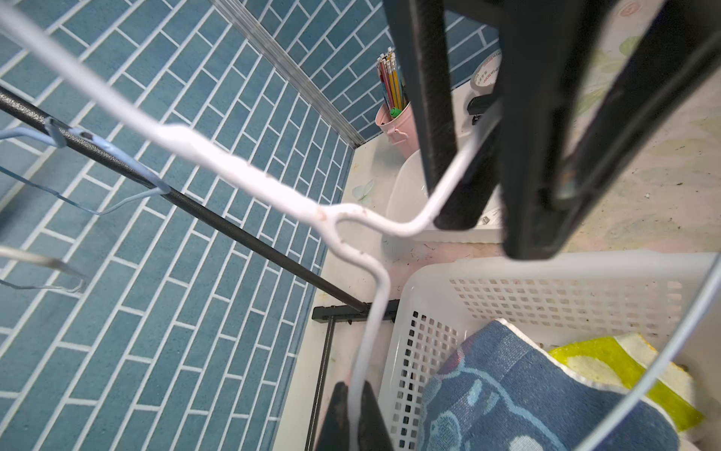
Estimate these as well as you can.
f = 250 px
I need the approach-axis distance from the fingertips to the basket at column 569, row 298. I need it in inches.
4.3 in.
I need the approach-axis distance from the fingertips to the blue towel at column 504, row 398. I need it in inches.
3.1 in.
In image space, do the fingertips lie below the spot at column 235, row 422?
No.
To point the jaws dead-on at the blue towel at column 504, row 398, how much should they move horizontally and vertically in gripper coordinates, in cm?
Right by 13.6 cm, down by 13.0 cm.
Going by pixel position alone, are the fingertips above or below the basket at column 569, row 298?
Below.
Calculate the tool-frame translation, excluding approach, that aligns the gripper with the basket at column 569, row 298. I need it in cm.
Right by 18.5 cm, down by 4.9 cm.
